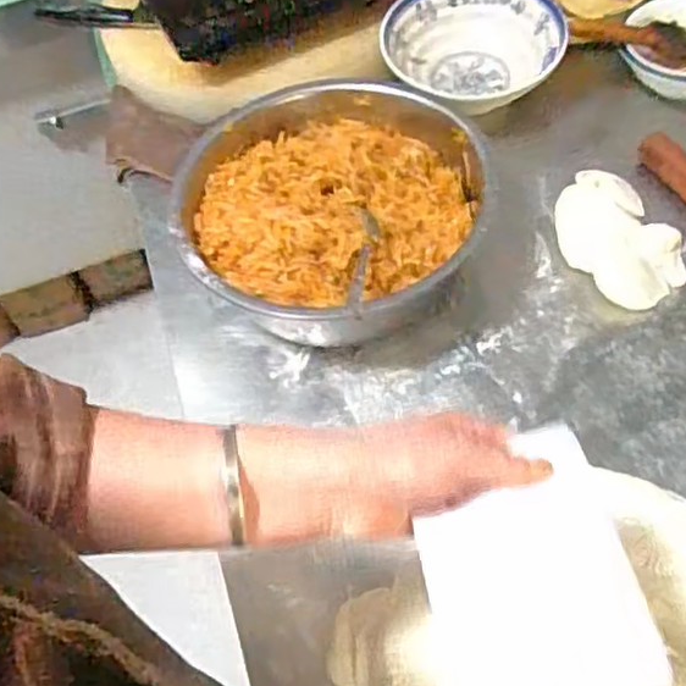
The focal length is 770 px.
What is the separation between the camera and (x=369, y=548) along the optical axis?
61.8 cm

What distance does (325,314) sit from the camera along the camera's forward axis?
0.623 m

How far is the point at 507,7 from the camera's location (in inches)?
35.99

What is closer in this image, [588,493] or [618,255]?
[588,493]

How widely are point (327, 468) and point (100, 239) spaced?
1.320 meters

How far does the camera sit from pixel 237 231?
70.2 cm

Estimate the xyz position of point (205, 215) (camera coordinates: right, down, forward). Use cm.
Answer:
(-12.7, -11.8, 72.2)

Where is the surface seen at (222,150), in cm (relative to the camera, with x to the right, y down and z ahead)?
(-12.5, -20.1, 81.6)

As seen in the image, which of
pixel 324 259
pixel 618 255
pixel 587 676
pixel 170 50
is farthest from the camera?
pixel 170 50

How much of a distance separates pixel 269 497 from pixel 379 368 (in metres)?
0.351

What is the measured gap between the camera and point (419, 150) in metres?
0.784

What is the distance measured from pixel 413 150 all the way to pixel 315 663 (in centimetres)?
49.4

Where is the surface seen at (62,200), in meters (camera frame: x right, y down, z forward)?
(-0.534, -0.271, 1.495)

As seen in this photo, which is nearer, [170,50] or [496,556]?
[496,556]

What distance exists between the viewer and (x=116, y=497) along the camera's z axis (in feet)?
1.179

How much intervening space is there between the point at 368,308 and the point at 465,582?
22.5 cm

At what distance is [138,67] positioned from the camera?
961 millimetres

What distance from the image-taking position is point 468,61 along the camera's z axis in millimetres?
935

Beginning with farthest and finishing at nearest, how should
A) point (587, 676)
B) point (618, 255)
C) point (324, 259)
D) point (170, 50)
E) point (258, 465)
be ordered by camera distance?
1. point (170, 50)
2. point (618, 255)
3. point (324, 259)
4. point (587, 676)
5. point (258, 465)

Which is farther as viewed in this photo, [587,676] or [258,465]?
[587,676]

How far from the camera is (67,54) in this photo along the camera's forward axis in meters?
1.261

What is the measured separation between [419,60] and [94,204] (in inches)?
32.16

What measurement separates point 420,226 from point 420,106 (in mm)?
133
